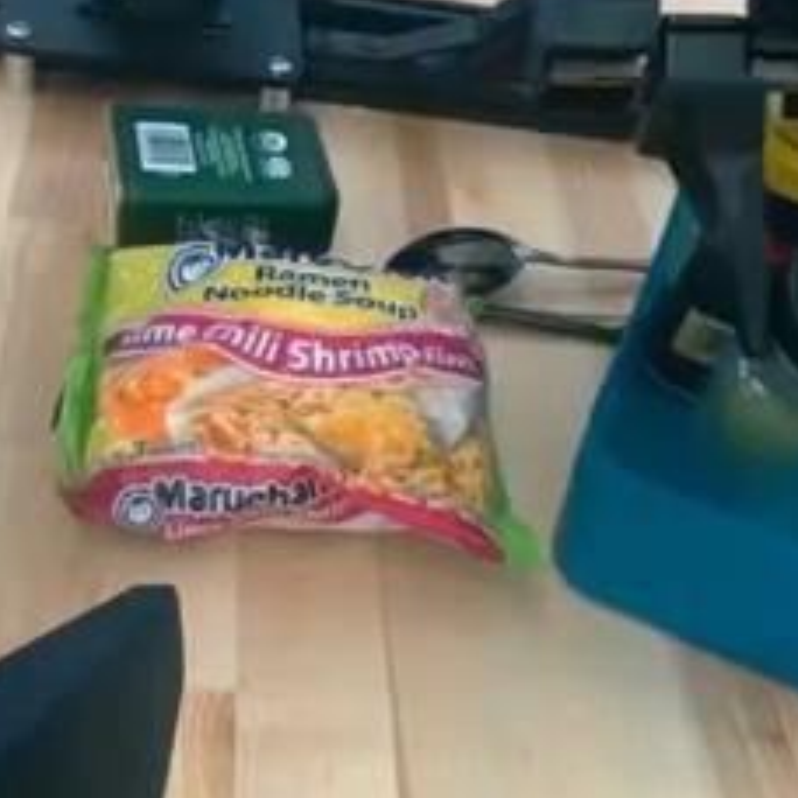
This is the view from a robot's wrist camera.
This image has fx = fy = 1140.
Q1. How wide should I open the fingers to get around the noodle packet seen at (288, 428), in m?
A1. 0.133

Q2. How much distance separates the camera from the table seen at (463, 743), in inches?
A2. 12.7

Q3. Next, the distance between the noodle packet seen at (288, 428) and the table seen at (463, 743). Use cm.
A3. 10.3

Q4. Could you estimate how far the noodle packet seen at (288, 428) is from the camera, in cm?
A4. 33.2

